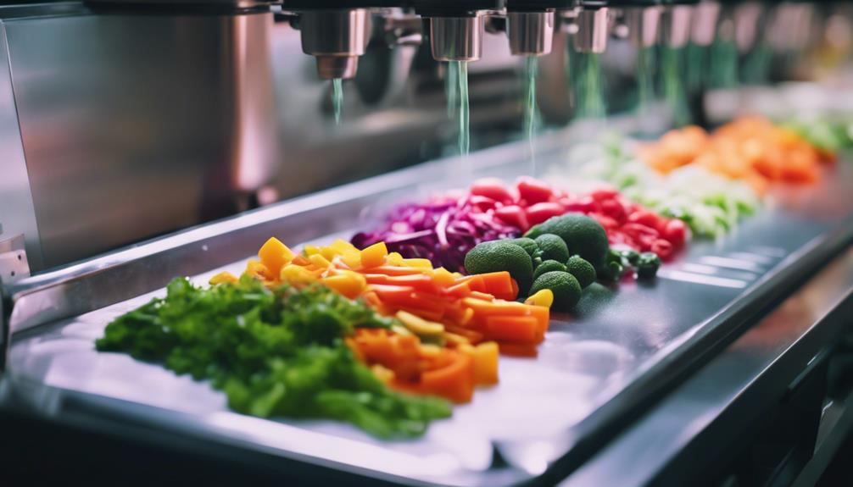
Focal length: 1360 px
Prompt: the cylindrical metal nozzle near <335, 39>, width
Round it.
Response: 6 centimeters

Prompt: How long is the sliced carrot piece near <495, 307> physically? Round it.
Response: 6 centimeters

